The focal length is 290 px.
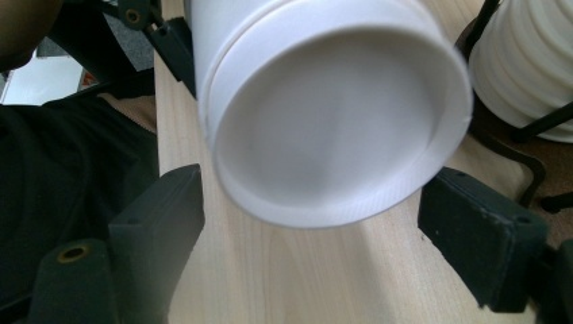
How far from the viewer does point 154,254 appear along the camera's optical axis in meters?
0.074

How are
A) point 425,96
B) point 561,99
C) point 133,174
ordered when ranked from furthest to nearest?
1. point 133,174
2. point 561,99
3. point 425,96

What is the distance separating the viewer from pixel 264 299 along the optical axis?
0.166 meters

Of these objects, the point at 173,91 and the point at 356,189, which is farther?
the point at 173,91

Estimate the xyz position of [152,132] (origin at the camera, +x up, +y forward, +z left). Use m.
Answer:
(0.028, 0.285, 0.130)

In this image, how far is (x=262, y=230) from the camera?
17.7 centimetres

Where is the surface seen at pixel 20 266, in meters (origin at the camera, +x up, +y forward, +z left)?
(-0.071, 0.198, 0.180)

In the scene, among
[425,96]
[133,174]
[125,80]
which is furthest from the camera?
[125,80]

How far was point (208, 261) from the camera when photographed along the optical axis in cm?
17.7

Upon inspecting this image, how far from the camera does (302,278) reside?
0.546 ft

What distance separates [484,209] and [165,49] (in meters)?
0.108

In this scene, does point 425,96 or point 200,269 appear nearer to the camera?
point 425,96

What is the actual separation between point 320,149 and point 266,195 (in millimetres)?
17

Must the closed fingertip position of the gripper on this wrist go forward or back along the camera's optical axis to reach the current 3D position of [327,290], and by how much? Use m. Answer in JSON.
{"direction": "forward", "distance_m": 0.050}

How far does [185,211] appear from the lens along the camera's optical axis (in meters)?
0.092

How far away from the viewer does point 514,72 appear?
0.453 feet

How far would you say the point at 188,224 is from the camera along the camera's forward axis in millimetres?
95

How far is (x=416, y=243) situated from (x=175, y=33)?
15.5cm

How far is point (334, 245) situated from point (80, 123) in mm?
258

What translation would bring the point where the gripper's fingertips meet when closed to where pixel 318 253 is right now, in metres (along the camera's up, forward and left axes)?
(-0.046, 0.057, -0.010)

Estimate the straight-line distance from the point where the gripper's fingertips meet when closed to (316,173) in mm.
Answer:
43

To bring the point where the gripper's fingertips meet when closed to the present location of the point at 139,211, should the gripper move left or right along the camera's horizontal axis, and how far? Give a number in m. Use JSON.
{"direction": "left", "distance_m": 0.048}

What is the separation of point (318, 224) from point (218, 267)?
0.399 feet

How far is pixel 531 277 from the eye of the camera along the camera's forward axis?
0.241 ft

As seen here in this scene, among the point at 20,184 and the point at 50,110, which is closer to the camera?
the point at 20,184

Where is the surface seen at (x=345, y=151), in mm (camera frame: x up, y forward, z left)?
(2, 66, -13)

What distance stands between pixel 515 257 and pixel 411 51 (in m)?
0.060
